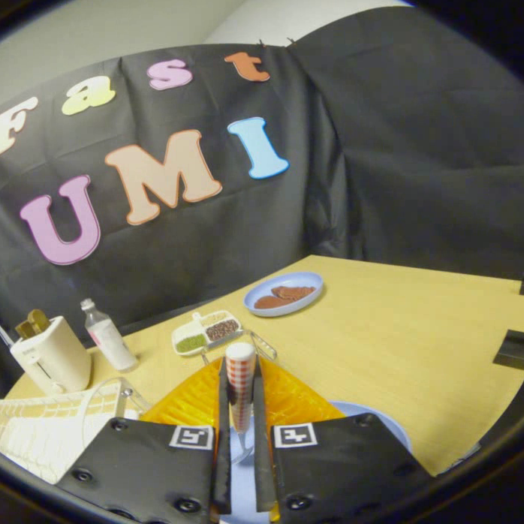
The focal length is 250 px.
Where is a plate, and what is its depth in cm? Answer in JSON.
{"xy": [295, 278], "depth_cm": 65.8}
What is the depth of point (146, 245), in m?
0.799
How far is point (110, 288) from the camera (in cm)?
77.3
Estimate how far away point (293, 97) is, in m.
0.896
